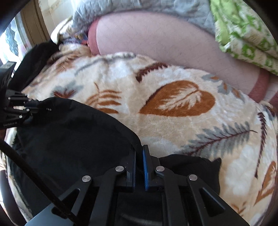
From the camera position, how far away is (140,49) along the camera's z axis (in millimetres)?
304

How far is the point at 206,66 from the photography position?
24.3 centimetres

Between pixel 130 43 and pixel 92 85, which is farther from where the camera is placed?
pixel 130 43

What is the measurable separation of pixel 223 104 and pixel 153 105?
17.0 cm

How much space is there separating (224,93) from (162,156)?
0.240 metres

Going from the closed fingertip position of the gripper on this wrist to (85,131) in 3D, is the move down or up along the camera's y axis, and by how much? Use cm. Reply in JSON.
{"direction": "up", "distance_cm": 1.9}

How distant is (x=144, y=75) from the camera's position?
24.8 centimetres

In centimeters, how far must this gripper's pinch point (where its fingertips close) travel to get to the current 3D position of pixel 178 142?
7.1

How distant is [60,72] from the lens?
0.324 metres

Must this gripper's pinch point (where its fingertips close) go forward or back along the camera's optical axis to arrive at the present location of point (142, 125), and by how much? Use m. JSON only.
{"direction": "forward", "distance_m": 0.050}

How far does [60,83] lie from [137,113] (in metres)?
0.294

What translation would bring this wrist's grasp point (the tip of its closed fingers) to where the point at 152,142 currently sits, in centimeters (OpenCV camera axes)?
(2.3, -0.1, 3.5)

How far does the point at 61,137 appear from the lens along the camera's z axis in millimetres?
131

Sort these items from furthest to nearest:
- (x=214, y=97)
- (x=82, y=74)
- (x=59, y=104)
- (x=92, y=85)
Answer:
(x=82, y=74)
(x=92, y=85)
(x=214, y=97)
(x=59, y=104)

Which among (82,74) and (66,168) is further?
(82,74)

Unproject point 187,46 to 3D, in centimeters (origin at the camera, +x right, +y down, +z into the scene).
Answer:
(14.4, -21.2, 22.9)

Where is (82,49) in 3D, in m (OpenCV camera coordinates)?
(-0.266, -0.336, 0.382)

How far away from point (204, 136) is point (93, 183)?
0.573 feet

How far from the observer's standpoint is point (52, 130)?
135 millimetres

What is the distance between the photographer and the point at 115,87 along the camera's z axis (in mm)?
227

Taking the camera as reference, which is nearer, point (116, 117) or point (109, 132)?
point (109, 132)

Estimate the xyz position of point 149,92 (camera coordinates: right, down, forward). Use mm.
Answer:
(25, -56, 217)

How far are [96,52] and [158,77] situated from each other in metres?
0.331

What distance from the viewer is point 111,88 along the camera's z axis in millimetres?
228

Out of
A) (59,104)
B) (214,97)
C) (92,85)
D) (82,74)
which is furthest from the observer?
(82,74)

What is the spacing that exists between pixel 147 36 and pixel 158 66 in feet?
0.372

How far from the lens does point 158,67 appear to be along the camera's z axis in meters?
0.274
